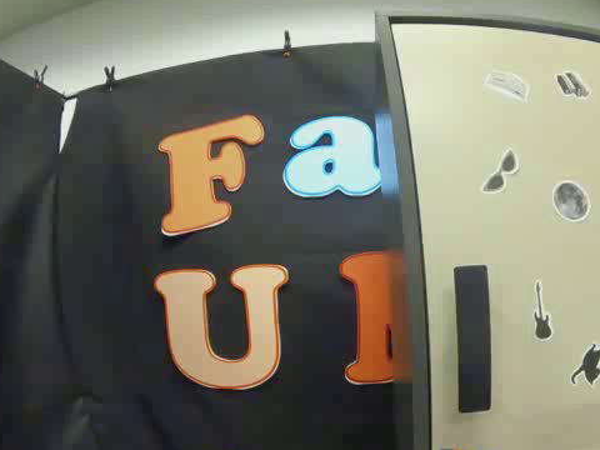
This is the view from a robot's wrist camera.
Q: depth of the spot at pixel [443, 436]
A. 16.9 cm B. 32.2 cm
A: B
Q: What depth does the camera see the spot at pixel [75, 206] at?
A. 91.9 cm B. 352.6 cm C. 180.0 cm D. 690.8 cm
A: A
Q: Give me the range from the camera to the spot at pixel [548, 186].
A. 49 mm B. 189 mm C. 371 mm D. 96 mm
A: C
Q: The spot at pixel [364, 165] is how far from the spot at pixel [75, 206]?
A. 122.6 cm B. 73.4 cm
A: B
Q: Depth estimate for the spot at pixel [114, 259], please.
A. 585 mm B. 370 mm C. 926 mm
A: C
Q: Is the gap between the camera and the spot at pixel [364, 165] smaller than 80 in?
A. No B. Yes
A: B
